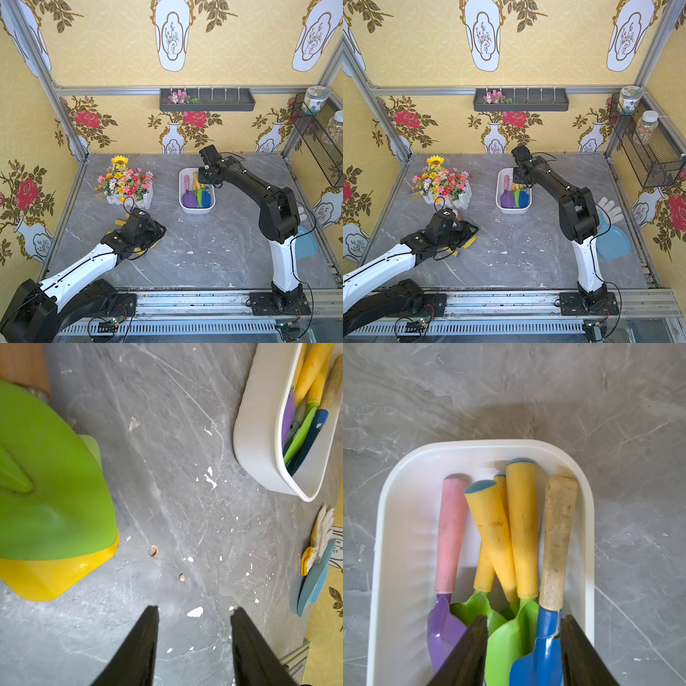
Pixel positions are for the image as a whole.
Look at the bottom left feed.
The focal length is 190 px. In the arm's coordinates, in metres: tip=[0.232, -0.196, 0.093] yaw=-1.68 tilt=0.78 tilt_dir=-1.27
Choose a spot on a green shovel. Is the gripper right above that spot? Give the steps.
Green shovel: pixel (4, 461)
Where the gripper would land: (119, 559)
Error right in the image ≈ -0.059 m
Error up in the image ≈ 0.072 m
Image right, in the arm's axes = (cos(yaw), sin(yaw)) = (cos(-1.68), sin(-1.68)) = (-0.109, -0.994)
Image up, in the arm's axes = (-sin(yaw), cos(yaw)) = (0.994, -0.109)
Move = error right * image right + error up * image up = -0.059 * (-0.109, -0.994) + 0.072 * (0.994, -0.109) = (0.078, 0.051) m
Goal = tip + move = (0.232, -0.196) + (0.078, 0.051) = (0.310, -0.145) m
Length of the move = sqrt(0.078^2 + 0.051^2) = 0.093 m
Lined up (within 0.02 m)? 0.093 >= 0.02, so no
